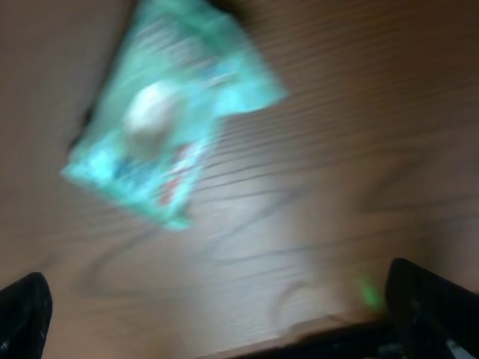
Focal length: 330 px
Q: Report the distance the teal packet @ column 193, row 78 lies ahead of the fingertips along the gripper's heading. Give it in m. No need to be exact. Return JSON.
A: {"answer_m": 0.08}
